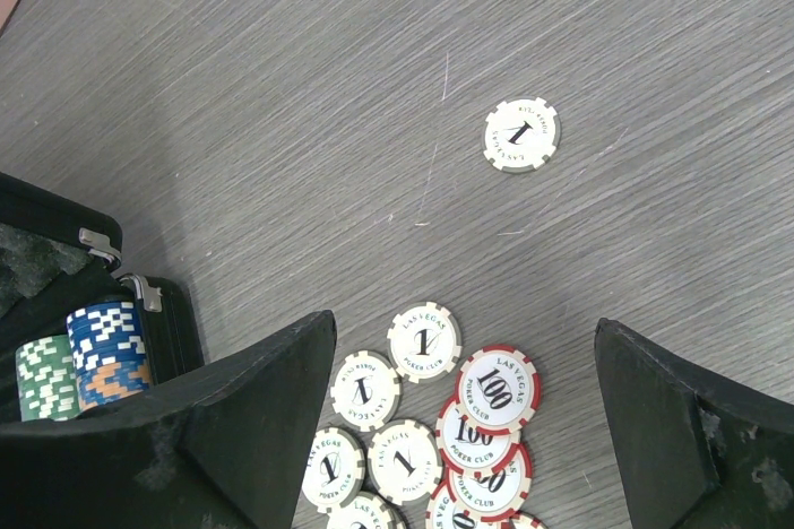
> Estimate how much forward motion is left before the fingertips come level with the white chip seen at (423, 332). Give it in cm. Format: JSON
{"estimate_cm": 4.8}
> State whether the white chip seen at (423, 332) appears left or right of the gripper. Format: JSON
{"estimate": "left"}
